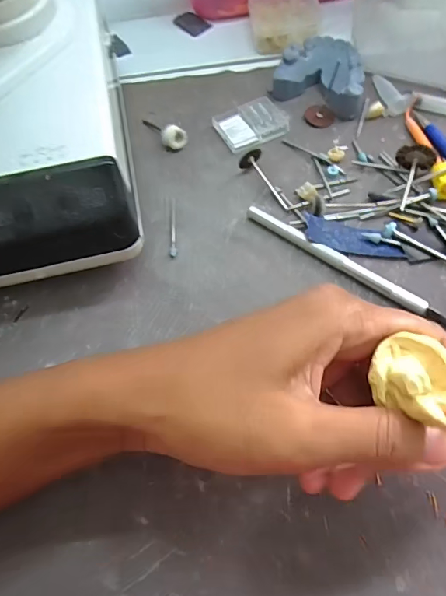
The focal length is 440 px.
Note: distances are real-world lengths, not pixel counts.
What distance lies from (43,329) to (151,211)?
96 mm

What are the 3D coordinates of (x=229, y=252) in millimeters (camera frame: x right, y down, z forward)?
(4, -27, 263)

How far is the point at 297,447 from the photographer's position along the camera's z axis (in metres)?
0.14

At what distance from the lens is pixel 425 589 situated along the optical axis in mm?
179

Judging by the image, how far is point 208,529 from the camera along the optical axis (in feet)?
0.64

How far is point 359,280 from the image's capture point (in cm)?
24.7

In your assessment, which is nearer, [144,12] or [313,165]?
[313,165]

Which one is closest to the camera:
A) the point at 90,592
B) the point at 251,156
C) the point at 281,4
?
the point at 90,592

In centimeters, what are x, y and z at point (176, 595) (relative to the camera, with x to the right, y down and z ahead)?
(-1.9, 12.3, 18.3)

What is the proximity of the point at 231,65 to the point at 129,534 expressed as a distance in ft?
1.09

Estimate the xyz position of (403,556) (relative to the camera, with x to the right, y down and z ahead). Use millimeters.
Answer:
(76, 108, 186)

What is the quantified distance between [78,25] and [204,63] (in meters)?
0.12

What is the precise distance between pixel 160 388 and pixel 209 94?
25.9 cm

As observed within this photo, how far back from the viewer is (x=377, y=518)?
7.60 inches

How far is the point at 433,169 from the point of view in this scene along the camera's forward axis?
27.4 cm

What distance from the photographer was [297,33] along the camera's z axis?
13.79 inches

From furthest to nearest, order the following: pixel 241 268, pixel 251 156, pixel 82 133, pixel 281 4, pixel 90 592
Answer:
pixel 281 4 > pixel 251 156 > pixel 241 268 > pixel 82 133 > pixel 90 592

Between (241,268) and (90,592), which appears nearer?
(90,592)

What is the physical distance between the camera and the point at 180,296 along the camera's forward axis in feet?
0.82

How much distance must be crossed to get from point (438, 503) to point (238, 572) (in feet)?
0.30

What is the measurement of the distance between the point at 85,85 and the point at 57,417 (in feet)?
0.59

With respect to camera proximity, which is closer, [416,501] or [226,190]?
[416,501]

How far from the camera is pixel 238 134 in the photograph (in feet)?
1.00
